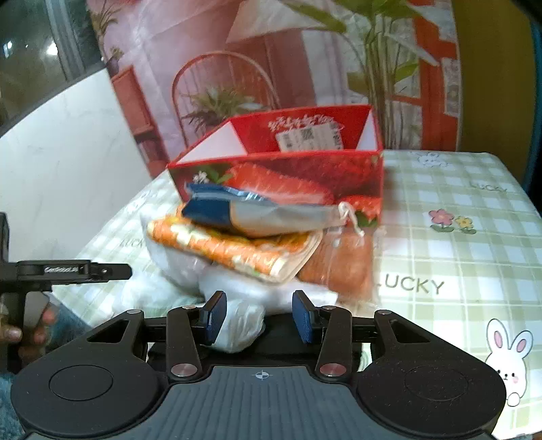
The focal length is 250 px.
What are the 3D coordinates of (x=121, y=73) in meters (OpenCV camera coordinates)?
(-0.587, -0.695, 0.797)

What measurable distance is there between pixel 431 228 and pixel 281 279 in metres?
0.251

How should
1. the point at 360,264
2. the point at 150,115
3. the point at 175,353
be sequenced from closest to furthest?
the point at 175,353, the point at 360,264, the point at 150,115

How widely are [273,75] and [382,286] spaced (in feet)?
2.046

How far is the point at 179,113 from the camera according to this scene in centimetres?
84.7

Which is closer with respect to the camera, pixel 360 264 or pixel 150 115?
pixel 360 264

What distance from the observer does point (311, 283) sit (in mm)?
249

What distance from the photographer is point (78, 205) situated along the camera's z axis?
1.045m

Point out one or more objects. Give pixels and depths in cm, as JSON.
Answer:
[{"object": "flat orange-and-cream patterned packet", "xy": [231, 250], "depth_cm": 24.5}, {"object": "cream drawstring", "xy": [345, 211], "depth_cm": 19.8}, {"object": "green-and-white checked tablecloth", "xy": [457, 257], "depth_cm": 25.6}]

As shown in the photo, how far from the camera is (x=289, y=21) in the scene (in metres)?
0.474

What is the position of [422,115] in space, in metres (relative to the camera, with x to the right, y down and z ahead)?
(0.417, -0.305, 0.491)

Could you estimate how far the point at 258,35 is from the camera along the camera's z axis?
0.535m

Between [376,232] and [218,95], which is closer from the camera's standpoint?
[376,232]

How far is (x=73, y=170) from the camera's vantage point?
977mm

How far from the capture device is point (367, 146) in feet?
1.147

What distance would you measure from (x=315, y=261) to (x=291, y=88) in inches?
22.20

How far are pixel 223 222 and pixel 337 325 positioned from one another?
0.614ft

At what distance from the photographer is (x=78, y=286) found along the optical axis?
416 millimetres
